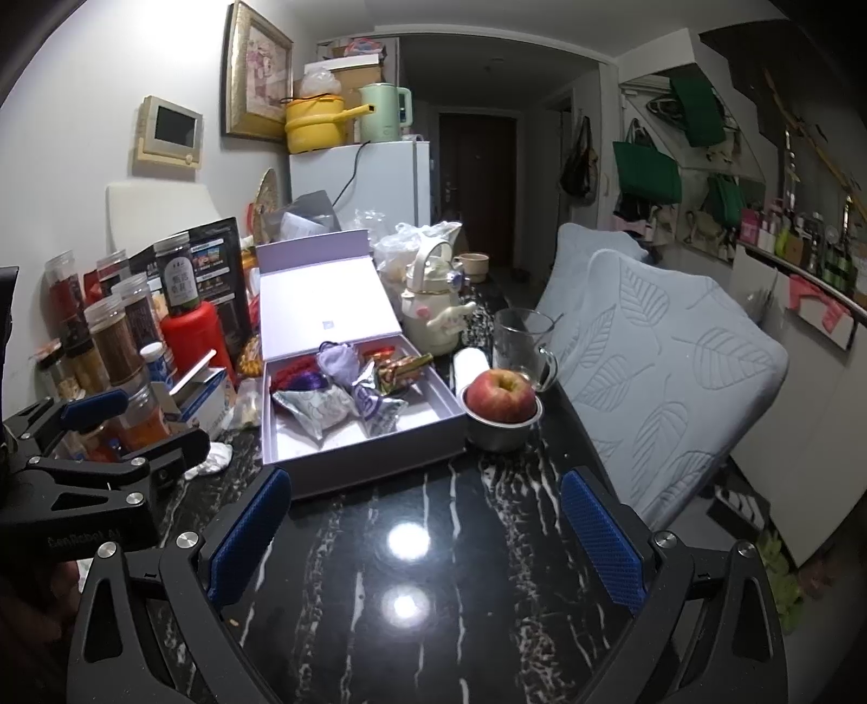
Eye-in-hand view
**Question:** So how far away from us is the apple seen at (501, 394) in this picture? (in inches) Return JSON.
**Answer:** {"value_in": 13.5}

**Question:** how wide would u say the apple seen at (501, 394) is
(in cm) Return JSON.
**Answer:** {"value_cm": 7.8}

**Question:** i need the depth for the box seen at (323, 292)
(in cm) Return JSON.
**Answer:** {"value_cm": 55.9}

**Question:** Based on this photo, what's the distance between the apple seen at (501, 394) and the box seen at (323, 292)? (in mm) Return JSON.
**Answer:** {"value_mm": 374}

